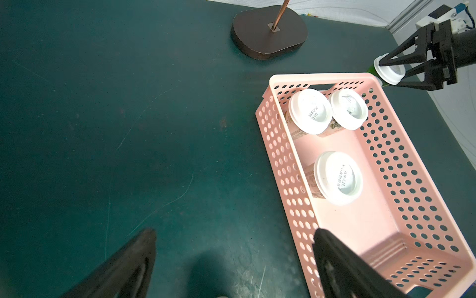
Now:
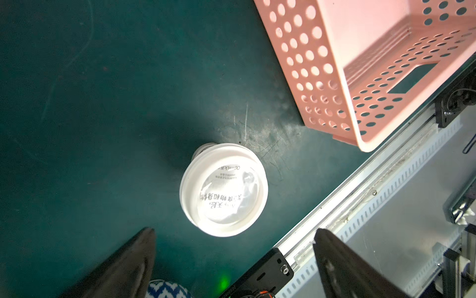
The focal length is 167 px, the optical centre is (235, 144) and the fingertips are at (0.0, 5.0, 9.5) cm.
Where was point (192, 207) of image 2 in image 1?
out of view
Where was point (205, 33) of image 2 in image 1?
[247, 208]
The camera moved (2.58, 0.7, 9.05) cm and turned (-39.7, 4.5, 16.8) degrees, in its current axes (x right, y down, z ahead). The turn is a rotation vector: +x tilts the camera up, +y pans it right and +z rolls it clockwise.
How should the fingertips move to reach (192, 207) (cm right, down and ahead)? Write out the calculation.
Same point in image 1: out of view, so can't triangulate
Depth by eye ≈ 12.0 cm
Right of the camera ≈ -3.1 cm
Down from the camera ≈ 4.2 cm
From the fingertips = (right, down, depth) - fingertips = (-3.1, 4.2, 12.0) - (0.0, 5.0, 9.5) = (-3.1, -0.8, 2.5) cm
Between the fingers? no
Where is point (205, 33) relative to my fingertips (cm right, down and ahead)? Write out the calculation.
Same point in image 1: (247, 208)
Lens distortion: small, but non-square pixels can throw off triangulation
Depth by eye ≈ 16.9 cm
Right of the camera ≈ -3.0 cm
Down from the camera ≈ -10.5 cm
From the fingertips = (right, down, depth) - fingertips = (-3.0, -10.5, 16.9) - (0.0, 5.0, 9.5) = (-3.0, -15.5, 7.4) cm
Between the fingers? no
